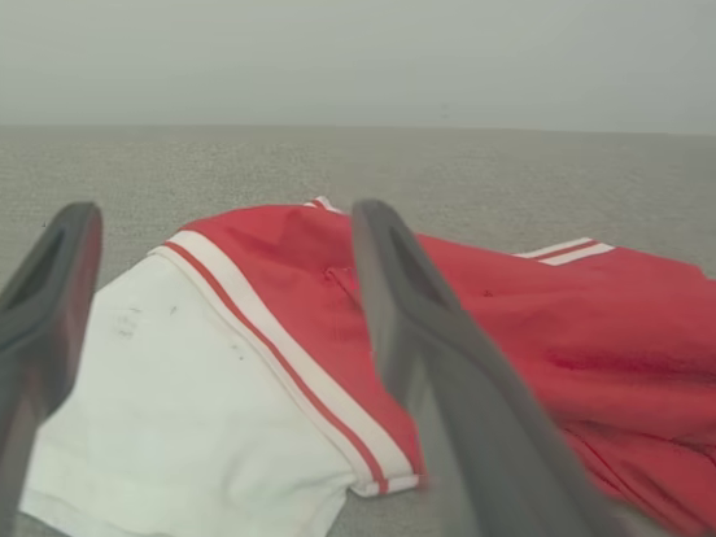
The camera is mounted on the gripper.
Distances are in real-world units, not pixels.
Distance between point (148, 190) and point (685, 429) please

10.9 in

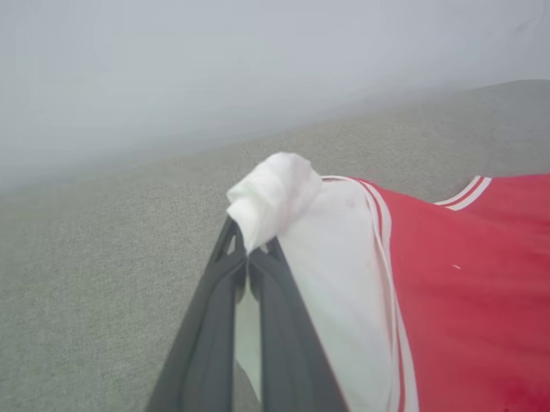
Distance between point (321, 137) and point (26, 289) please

14.0 in

